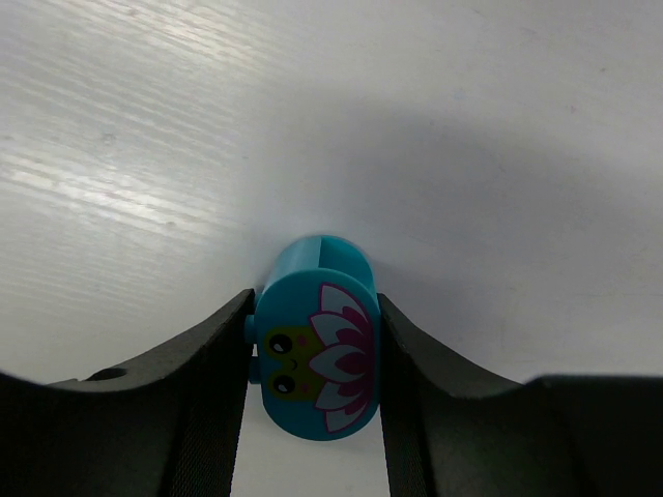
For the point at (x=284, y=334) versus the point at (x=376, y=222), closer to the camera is the point at (x=284, y=334).
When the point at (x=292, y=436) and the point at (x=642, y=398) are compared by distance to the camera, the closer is the point at (x=642, y=398).
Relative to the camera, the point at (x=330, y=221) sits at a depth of 5.6 in.
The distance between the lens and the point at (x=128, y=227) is 5.5 in.
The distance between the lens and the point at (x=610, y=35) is 5.0 in.
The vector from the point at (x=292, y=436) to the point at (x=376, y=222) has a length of 3.9 in.
